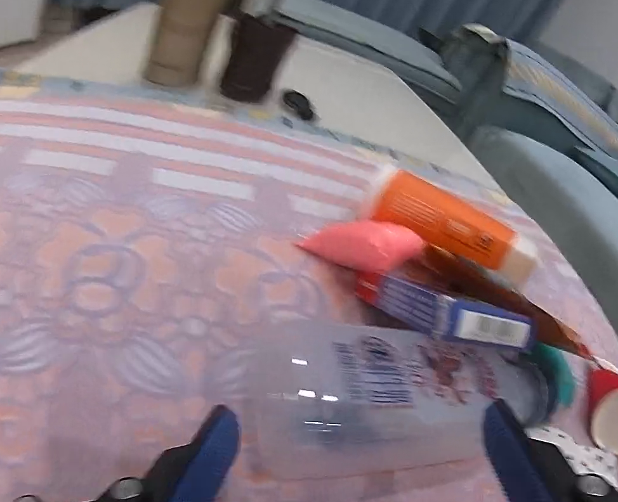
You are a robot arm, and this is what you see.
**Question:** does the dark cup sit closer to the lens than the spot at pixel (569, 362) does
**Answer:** no

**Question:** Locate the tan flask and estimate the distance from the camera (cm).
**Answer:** (192, 9), 32.7 cm

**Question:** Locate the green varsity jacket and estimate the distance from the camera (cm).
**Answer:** green varsity jacket not found

